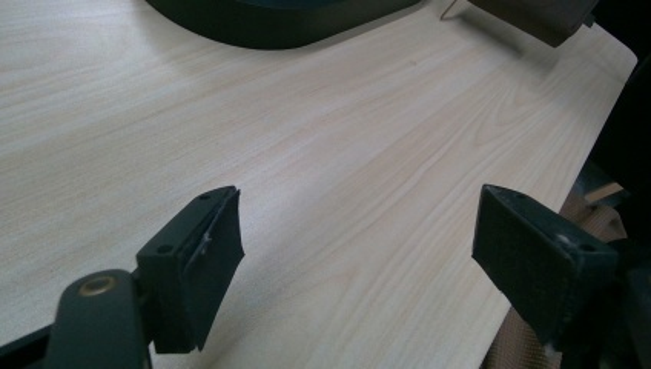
**Point [267, 180] — depth (centimeters)?**
16.7 centimetres

**Can you tell how far point [438, 239] is from the camera (centimeters)?**
18.4 centimetres

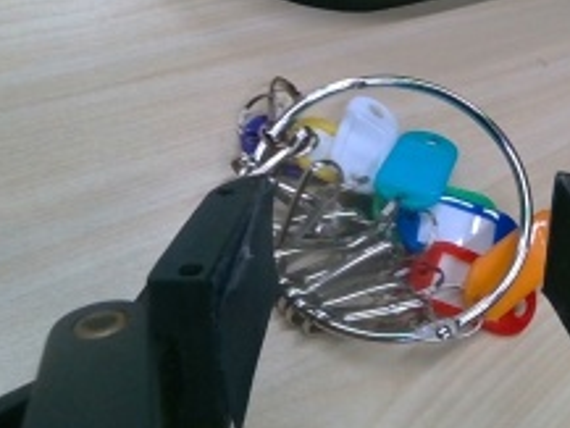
**Point [164, 219] — depth (centimeters)?**
16.8 centimetres

**Can you tell how far point [555, 1] is from the camera (centimeters)?**
29.9 centimetres

